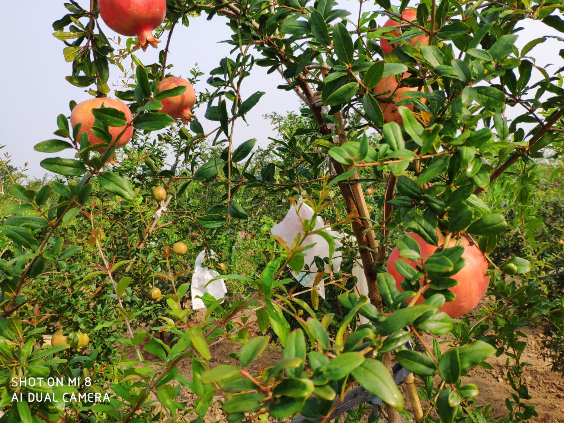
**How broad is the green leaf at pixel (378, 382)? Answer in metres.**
Somewhere near 0.025 m.

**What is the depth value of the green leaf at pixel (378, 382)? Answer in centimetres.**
It's 41.6 cm away.

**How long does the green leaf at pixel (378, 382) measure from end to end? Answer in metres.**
Best guess, 0.055 m.

